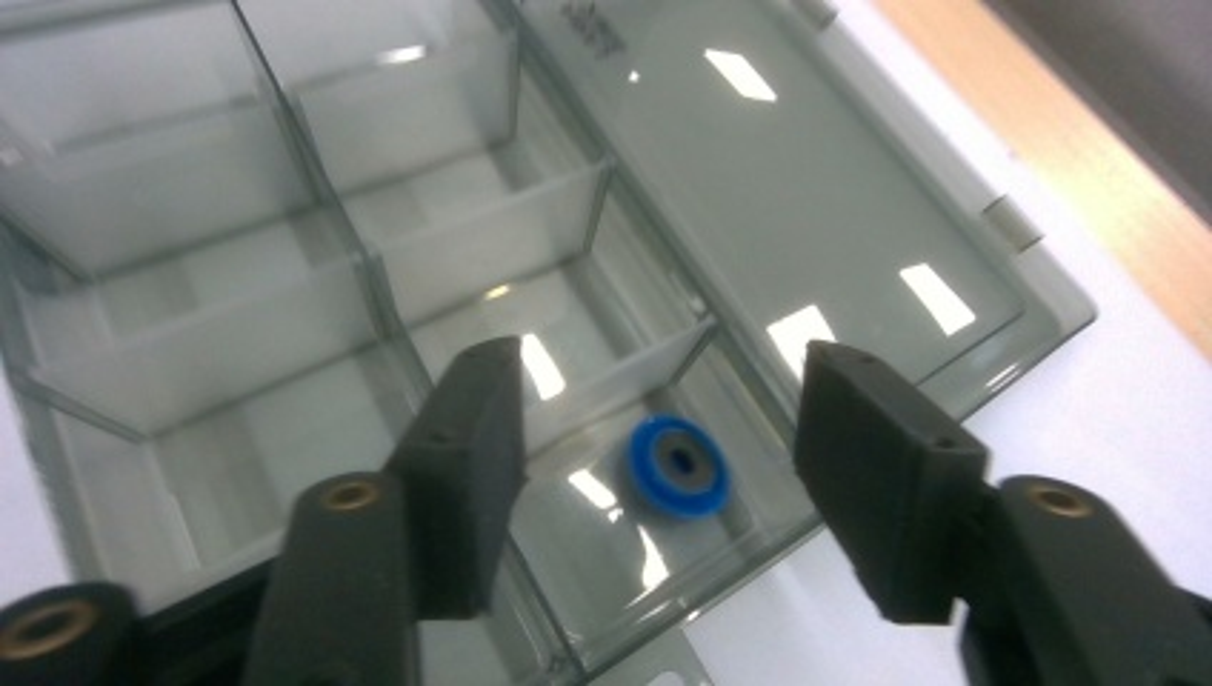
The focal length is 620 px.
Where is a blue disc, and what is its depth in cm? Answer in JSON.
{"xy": [676, 458], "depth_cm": 16.4}
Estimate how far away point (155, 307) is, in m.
0.162
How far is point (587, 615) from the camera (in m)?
0.151
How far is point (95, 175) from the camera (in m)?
0.138
